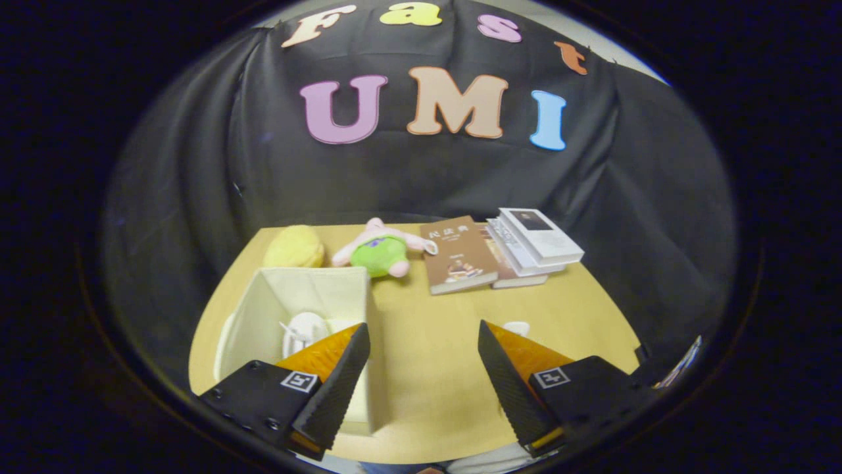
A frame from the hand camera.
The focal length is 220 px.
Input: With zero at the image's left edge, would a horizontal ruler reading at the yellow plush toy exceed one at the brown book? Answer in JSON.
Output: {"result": "no"}
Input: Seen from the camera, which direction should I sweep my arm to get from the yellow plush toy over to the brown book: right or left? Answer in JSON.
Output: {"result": "right"}
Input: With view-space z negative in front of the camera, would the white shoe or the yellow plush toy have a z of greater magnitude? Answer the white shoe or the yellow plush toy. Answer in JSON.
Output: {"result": "the yellow plush toy"}
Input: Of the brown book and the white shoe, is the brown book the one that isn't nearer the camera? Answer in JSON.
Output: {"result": "yes"}
